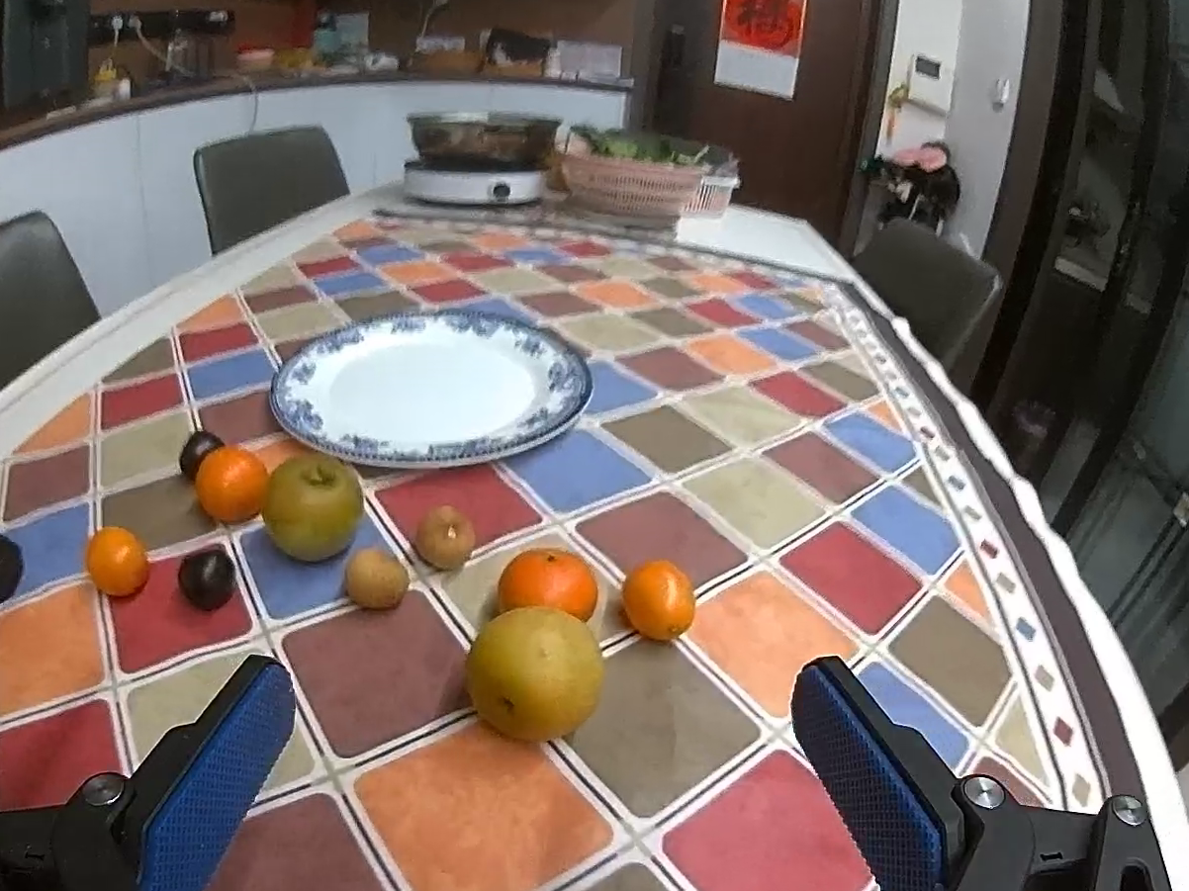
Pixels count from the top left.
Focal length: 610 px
The yellow-green fruit @ (536, 670) and the plate @ (415, 390) are 0.26 m apart.
The width across the yellow-green fruit @ (536, 670) works out to 0.05 m.
Of the plate and the dark fruit @ (207, 577), the one with the larger depth is the plate.
By my estimate, the yellow-green fruit @ (536, 670) is 0.19 m from the camera.
